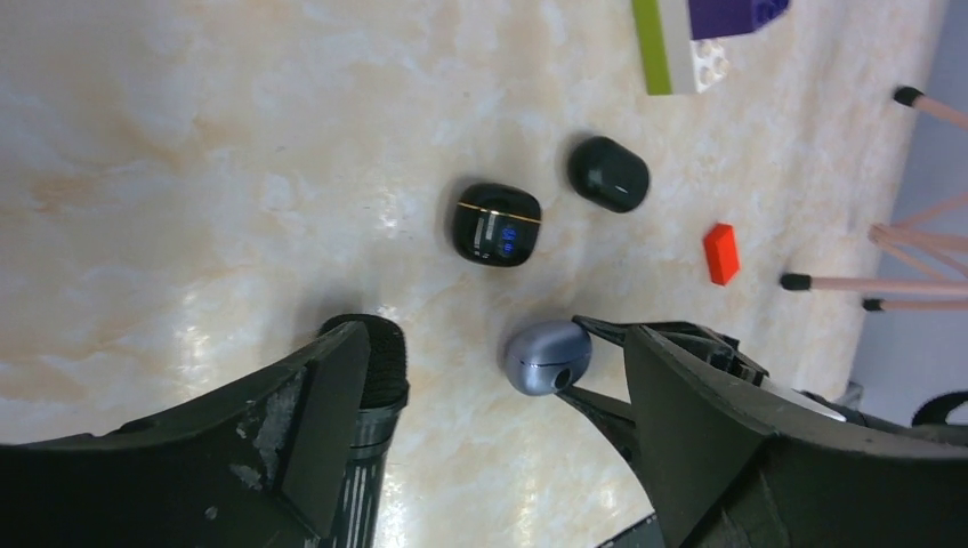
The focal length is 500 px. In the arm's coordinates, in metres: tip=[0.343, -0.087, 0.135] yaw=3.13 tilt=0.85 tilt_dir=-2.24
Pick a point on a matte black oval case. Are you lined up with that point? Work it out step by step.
Matte black oval case: at (499, 211)
Where the gripper would land if lowered vertically: (353, 267)
Offset right in the image ≈ 0.073 m
Offset up in the image ≈ 0.025 m
Image right, in the arm's axes = (cos(yaw), sin(yaw)) = (cos(3.13), sin(3.13)) = (-1.000, 0.012)
Image up, in the arm's axes = (-sin(yaw), cos(yaw)) = (-0.012, -1.000)
Move = offset right × image right + offset up × image up = 0.073 × (-1.000, 0.012) + 0.025 × (-0.012, -1.000) = (-0.073, -0.024) m
Goal = tip + move = (0.343, -0.087) + (-0.073, -0.024) = (0.270, -0.111) m
Distance to move = √((-0.073)² + (-0.024)²) = 0.077 m
Lined up (within 0.02 m)? 0.077 ≥ 0.02, so no
